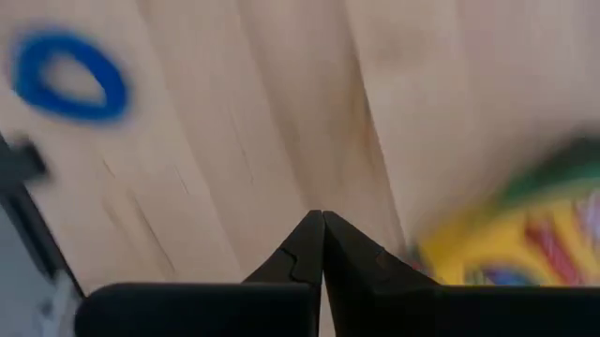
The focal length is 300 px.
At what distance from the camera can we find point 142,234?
173mm

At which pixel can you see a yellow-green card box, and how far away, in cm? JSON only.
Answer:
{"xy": [525, 233], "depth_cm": 12.6}

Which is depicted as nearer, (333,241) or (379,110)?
(333,241)

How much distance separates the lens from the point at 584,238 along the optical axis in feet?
0.402

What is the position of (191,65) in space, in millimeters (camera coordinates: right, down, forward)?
(-51, -51, 147)

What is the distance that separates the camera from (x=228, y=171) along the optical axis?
159mm

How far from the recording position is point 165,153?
16.0 cm

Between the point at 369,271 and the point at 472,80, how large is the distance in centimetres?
11.5

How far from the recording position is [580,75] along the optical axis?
0.133m

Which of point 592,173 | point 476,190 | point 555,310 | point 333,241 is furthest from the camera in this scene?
point 476,190

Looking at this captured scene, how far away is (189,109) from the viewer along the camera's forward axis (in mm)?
153

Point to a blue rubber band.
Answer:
(69, 77)

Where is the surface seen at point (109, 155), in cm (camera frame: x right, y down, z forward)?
(-10.2, -0.8, 16.3)

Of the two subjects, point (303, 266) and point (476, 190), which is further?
point (476, 190)

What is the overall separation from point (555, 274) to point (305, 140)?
123 mm

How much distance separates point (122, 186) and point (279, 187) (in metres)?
0.088

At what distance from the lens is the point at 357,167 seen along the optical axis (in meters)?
0.152

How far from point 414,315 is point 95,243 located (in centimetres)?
19.4

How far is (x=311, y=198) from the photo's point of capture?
0.158 meters
